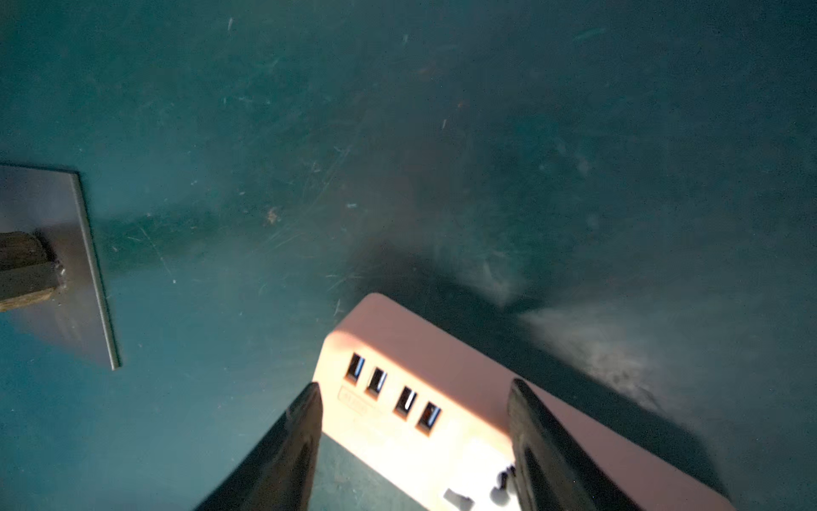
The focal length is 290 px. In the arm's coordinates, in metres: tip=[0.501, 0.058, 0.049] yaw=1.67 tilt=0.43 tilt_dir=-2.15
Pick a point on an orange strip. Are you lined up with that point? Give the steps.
Orange strip: pixel (442, 354)
Going straight down, the gripper lands at: (415, 393)
Gap right in the image ≈ 0.007 m
Gap up in the image ≈ 0.008 m
Image right, in the arm's axes = (cos(yaw), sin(yaw)) = (cos(1.67), sin(1.67)) = (-0.099, 0.995)
Image up, in the arm's axes = (-sin(yaw), cos(yaw)) = (-0.995, -0.099)
Move = gap right * image right + gap up * image up = 0.007 * (-0.099, 0.995) + 0.008 * (-0.995, -0.099) = (-0.009, 0.006) m
Goal = tip + move = (0.501, 0.058) + (-0.009, 0.006) = (0.492, 0.064) m
Length of the move = sqrt((-0.009)^2 + 0.006^2) = 0.011 m
Lined up (within 0.02 m)? 0.011 < 0.02, so yes
